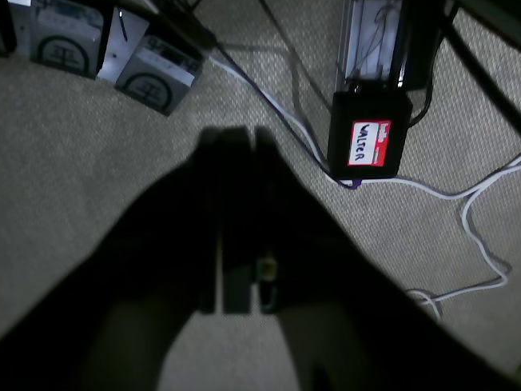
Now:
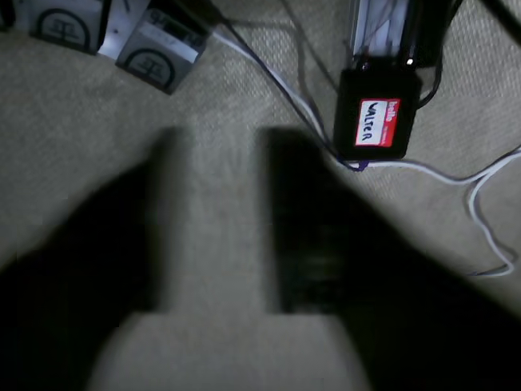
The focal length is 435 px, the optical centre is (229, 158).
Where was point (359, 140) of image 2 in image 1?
[352, 160]
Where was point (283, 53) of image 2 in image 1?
[277, 75]
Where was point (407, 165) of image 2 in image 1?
[401, 181]
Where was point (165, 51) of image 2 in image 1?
[163, 75]
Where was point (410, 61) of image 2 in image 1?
[400, 84]
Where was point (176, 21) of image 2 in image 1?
[173, 46]
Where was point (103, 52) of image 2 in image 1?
[102, 76]
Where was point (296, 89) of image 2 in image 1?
[291, 110]
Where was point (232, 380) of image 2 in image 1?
[232, 390]
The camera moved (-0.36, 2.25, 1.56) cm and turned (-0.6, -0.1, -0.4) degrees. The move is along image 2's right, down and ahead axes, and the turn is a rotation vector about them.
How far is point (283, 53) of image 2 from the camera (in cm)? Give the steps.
In image 1: (277, 75)
Lens distortion: small
Without the rotation = (277, 75) rotated by (0.6, 0.1, 0.4) degrees = (278, 71)
Parallax in y = 71 − 53 = 18 px
Pixels from centre = 71 − 158 = -87 px
Depth = (focal length × move down − pixels from centre × move ahead) ÷ parallax = (435 × 2.25 − (-87) × 1.56) ÷ 18 = (978.75 − (-135.72)) ÷ 18 = 1114.47 ÷ 18 = 61.9 cm
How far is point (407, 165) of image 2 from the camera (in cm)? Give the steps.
In image 1: (401, 181)
Lens distortion: small
Without the rotation = (401, 181) rotated by (0.6, 0.1, 0.4) degrees = (402, 178)
Parallax in y = 178 − 165 = 13 px
Pixels from centre = 178 − 158 = 20 px
Depth = (focal length × move down − pixels from centre × move ahead) ÷ parallax = (435 × 2.25 − 20 × 1.56) ÷ 13 = (978.75 − 31.2) ÷ 13 = 947.55 ÷ 13 = 72.9 cm
